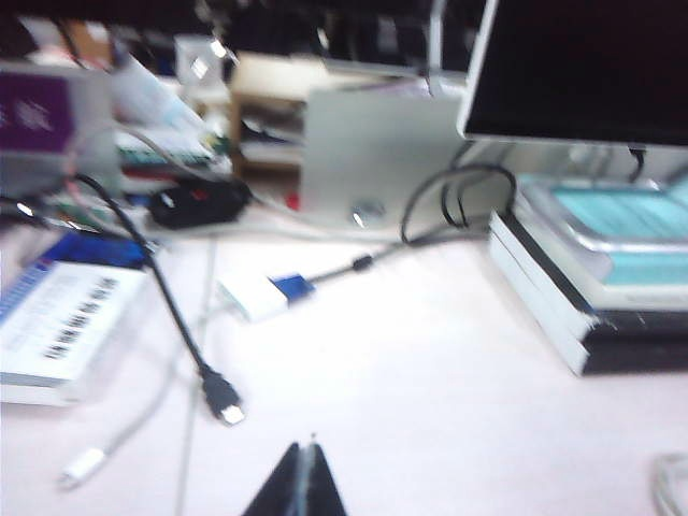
**Is the surface at [201, 335] less than 20 cm out from the lens?**
no

**From where this photo was taken, how far away is the surface at [0, 259]? Use centimetres. Answer in a sentence.**
The surface at [0, 259] appears at a camera distance of 47.4 cm.

**In this image, which is closer: the surface at [395, 339] or the surface at [491, 466]? Answer in a sentence.**
Looking at the surface at [395, 339] and the surface at [491, 466], what sits nearer the lens is the surface at [491, 466].

**In this picture, how far from the camera is the surface at [655, 247]? Use centimetres. Answer in a sentence.**
The camera's distance to the surface at [655, 247] comes out to 43.9 cm.

**What is the depth value of the surface at [483, 127]? Use centimetres. Answer in a sentence.**
The distance between the lens and the surface at [483, 127] is 39.7 cm.

**I'd like the distance from the camera to the surface at [89, 229]. Use centimetres. Answer in a sentence.**
The estimated depth of the surface at [89, 229] from the camera is 50.6 cm.

